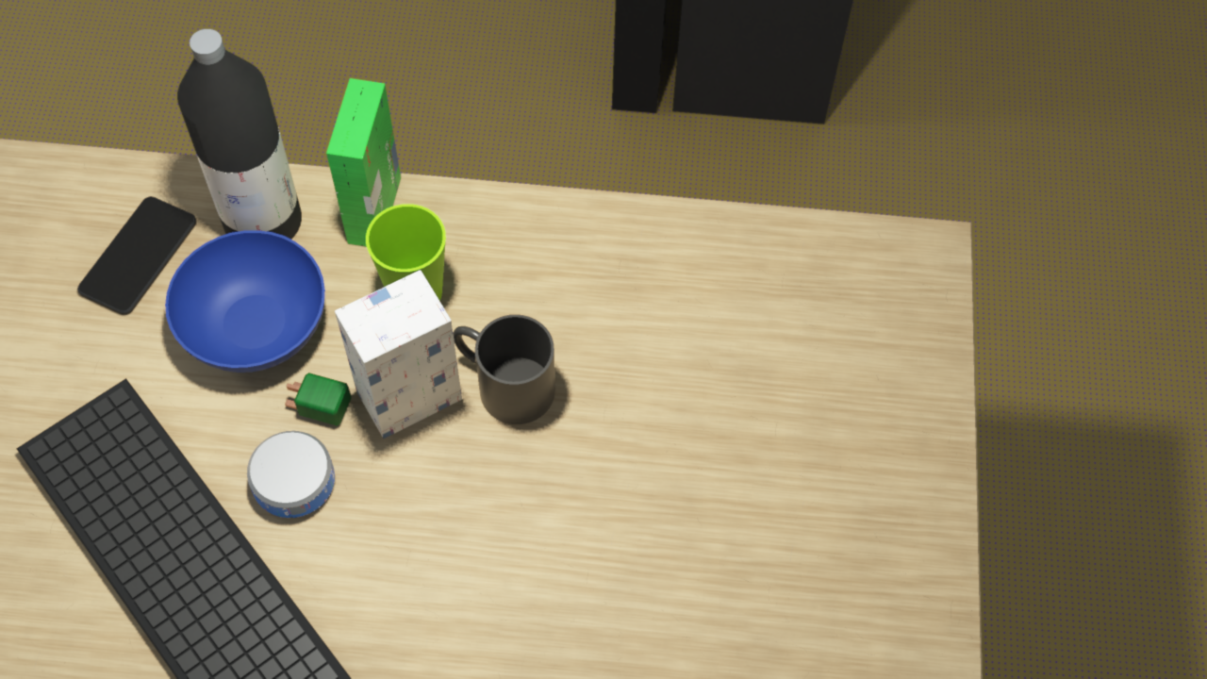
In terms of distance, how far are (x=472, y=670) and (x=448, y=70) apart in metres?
1.67

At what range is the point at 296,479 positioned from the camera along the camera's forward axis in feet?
5.19

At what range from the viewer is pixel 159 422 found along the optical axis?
1635 mm

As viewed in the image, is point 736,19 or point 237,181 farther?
point 736,19

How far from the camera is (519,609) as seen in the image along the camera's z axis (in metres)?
1.56

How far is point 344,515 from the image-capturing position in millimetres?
1602

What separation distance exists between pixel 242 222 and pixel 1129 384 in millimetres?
1626

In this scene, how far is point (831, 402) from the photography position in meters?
1.67

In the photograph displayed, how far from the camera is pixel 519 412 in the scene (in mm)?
1629

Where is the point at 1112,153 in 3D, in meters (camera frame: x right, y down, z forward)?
(0.937, -0.343, 2.904)

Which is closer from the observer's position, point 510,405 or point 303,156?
point 510,405

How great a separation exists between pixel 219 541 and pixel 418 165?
1397mm

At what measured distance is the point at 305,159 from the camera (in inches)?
112.88

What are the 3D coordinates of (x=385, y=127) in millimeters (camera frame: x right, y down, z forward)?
(-232, -225, 1678)

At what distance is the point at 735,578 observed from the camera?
157.7cm

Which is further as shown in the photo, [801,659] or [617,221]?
[617,221]

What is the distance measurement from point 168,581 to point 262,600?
0.10 metres

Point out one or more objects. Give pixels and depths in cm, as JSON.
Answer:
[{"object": "can", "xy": [290, 473], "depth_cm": 158.5}, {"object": "cup", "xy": [407, 244], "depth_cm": 169.7}]
